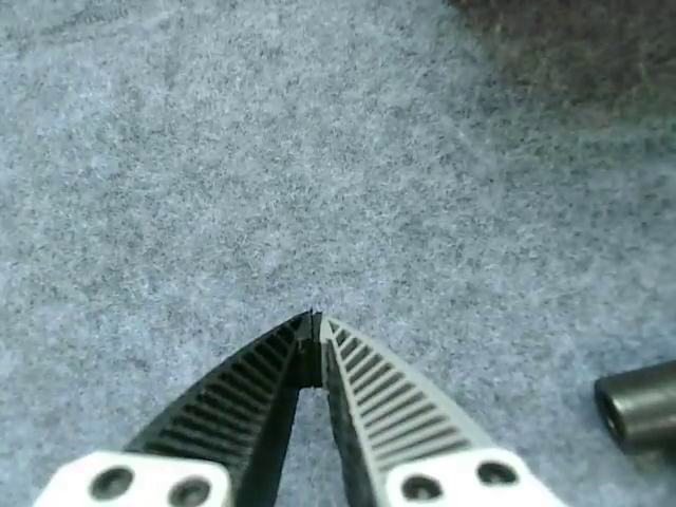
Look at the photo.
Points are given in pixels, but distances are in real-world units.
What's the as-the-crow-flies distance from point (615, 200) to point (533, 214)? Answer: 2 cm
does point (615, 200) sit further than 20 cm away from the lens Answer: No
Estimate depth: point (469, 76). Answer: 13 cm
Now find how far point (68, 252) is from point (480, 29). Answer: 13 cm
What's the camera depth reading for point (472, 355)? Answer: 12 cm
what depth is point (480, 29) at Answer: 13 cm
